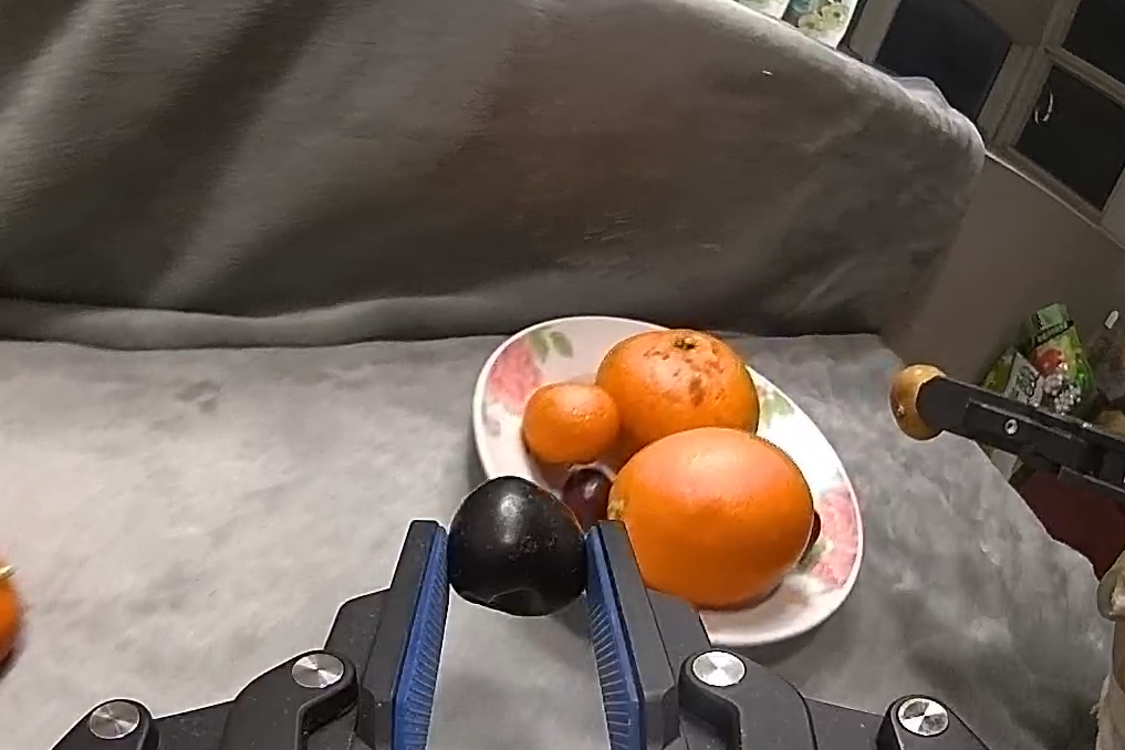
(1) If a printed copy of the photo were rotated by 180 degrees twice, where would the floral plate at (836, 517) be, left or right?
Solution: Right
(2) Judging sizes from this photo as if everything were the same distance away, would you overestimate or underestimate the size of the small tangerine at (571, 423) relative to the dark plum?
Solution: Underestimate
